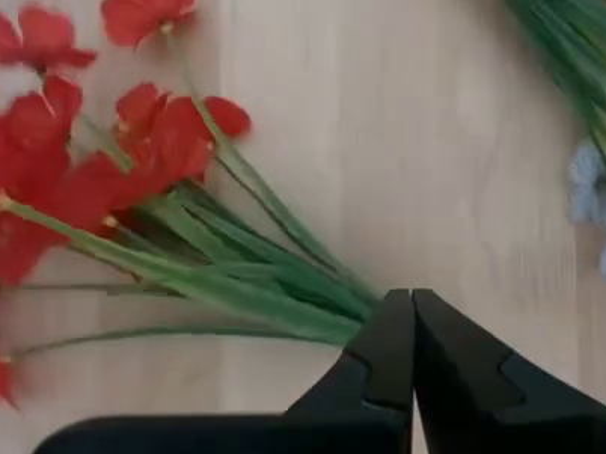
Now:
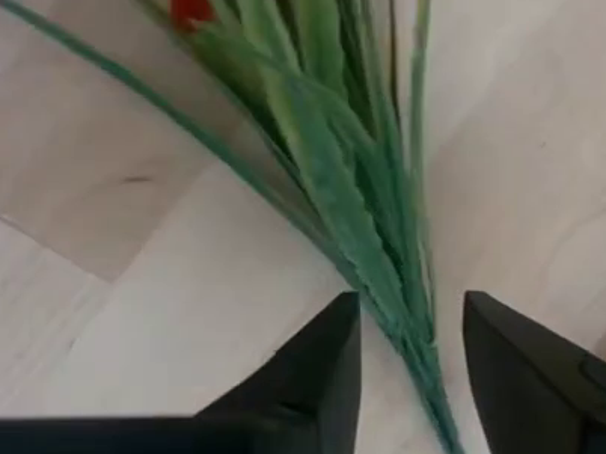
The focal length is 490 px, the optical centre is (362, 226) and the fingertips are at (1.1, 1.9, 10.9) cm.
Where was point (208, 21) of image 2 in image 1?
[142, 278]
